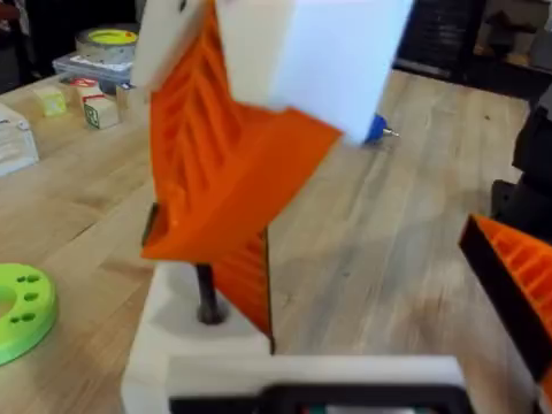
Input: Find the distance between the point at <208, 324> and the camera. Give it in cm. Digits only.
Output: 11.0
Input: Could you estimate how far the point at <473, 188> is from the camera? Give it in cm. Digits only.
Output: 55.4
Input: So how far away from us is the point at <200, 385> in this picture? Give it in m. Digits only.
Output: 0.083
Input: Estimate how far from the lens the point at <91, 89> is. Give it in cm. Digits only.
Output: 59.5
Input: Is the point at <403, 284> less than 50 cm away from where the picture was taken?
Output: yes
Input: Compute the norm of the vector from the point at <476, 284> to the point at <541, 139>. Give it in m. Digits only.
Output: 0.148
